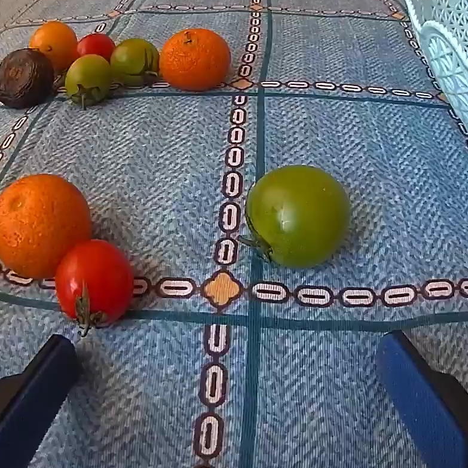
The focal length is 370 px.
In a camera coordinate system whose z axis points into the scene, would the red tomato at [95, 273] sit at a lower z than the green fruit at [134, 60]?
Yes
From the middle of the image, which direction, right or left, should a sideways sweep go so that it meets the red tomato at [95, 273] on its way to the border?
Left
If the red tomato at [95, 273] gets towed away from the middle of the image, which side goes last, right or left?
Right
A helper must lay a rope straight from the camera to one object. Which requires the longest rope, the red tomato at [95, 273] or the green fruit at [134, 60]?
The green fruit
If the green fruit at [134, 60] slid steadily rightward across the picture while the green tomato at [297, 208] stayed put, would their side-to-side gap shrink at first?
Yes
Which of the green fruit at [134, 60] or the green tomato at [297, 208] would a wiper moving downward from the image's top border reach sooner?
The green fruit
